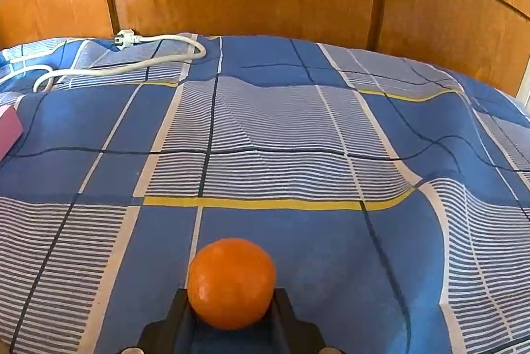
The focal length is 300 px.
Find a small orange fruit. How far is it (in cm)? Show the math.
Location: (231, 282)
Edge pixels: (222, 329), (239, 238)
Size in pixels = √((239 - 222)² + (329 - 238)²) = 93 px
Actual size ≈ 3.4 cm
Distance from the camera = focal length · actual size / size in pixels = 300 · 3.4 / 93 = 11.0 cm
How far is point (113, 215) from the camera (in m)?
0.160
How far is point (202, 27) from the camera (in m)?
0.370
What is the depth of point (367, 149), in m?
0.197
